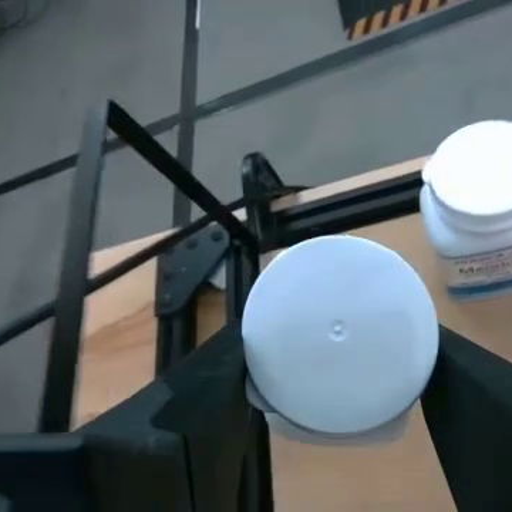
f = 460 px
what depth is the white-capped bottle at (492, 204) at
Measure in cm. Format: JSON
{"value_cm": 15.3}
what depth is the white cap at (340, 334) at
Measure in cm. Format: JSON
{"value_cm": 9.0}
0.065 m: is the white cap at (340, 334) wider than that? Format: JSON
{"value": false}
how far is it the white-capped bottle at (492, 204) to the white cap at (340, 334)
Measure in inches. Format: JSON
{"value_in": 3.6}
